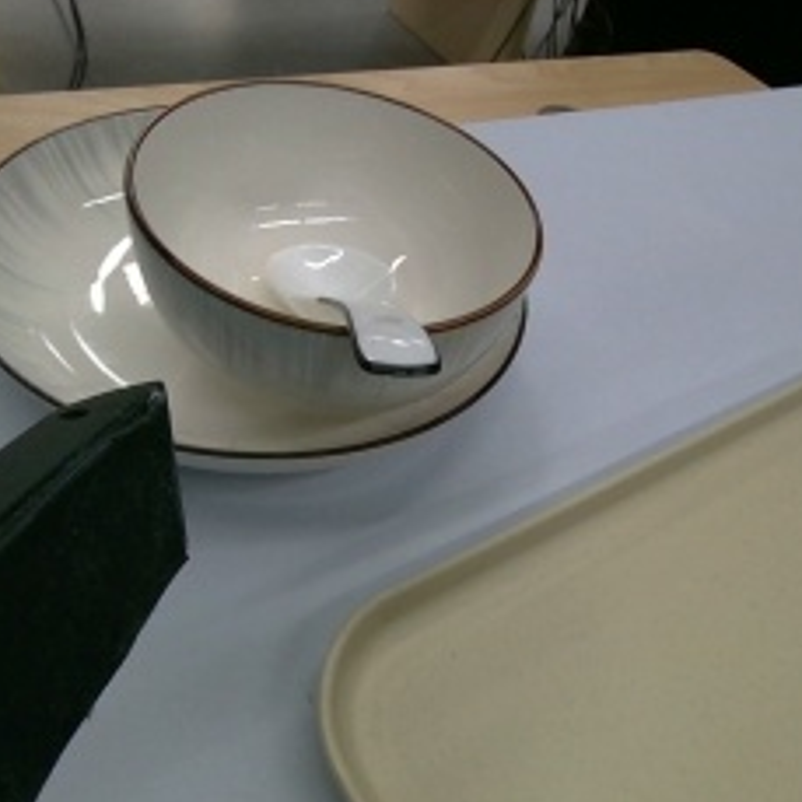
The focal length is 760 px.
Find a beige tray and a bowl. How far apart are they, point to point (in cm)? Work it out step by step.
Beige tray: pixel (705, 649), depth ~ 22.4 cm
Bowl: pixel (278, 166), depth ~ 24.6 cm
Gap in the image plane ~ 19.9 cm
Depth gap = 24.6 - 22.4 = 2.2 cm
Straight-line distance = sqrt(gap in the image plane**2 + depth gap**2) = sqrt(19.9**2 + 2.2**2) = 20.0 cm
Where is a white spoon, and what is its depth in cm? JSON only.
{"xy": [320, 274], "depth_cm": 24.9}
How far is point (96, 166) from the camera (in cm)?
26.9
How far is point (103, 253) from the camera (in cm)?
26.0
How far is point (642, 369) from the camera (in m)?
0.310
